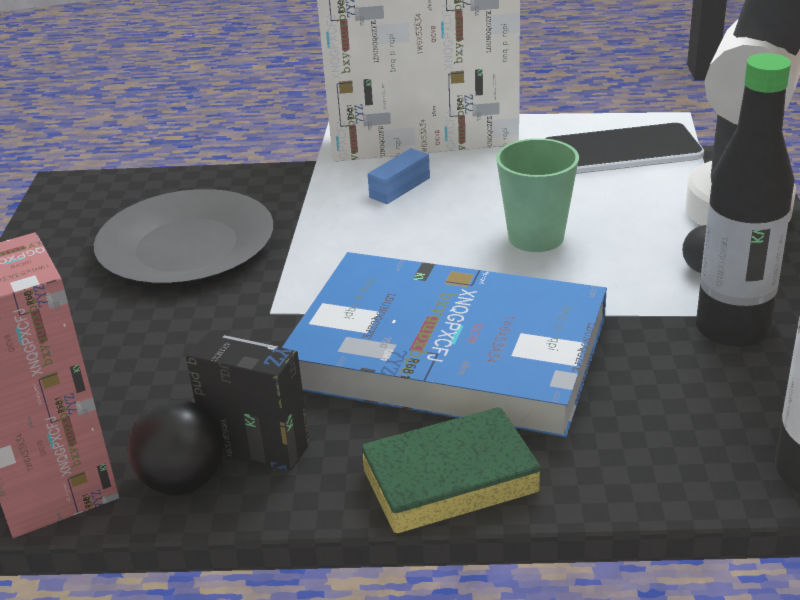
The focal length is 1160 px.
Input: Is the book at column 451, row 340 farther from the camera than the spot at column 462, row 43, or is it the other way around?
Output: the spot at column 462, row 43
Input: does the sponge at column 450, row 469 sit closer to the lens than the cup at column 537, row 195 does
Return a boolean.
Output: true
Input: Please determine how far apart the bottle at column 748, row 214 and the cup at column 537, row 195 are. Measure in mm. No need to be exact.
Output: 211 millimetres
